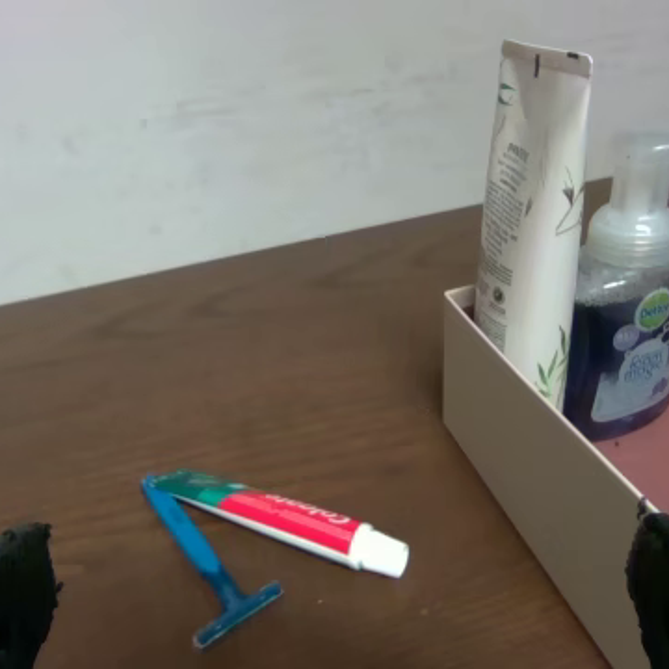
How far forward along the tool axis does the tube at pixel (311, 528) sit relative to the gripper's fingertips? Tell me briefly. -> 15.0 centimeters.
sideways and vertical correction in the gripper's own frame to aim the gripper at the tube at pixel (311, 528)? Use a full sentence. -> It's 0.9 centimeters to the left and 14.0 centimeters down in the gripper's frame.
